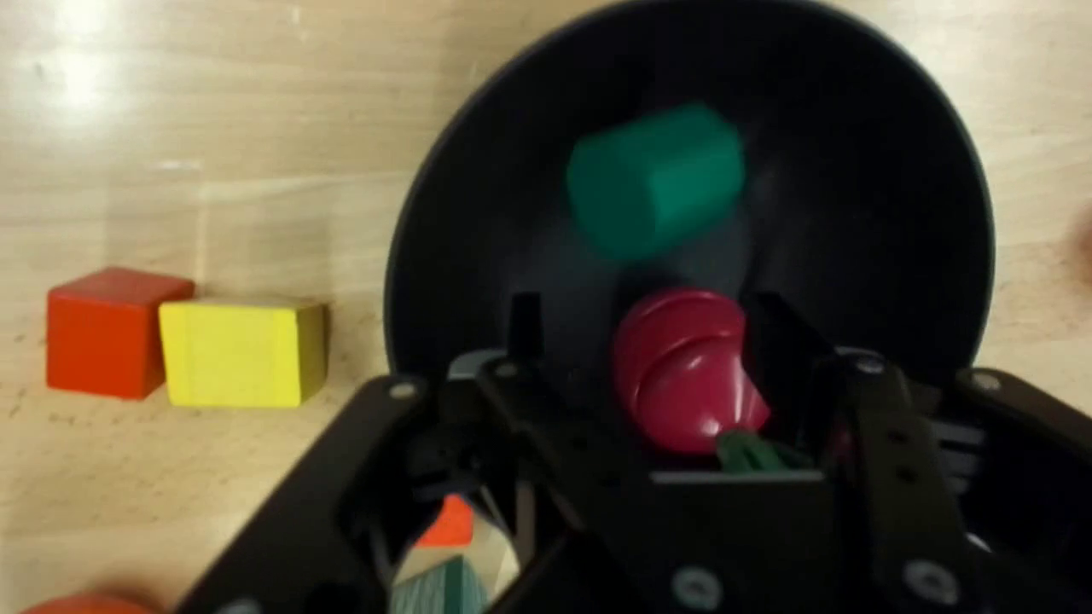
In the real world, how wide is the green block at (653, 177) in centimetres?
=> 5.5 cm.
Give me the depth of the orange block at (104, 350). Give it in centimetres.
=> 18.6 cm.
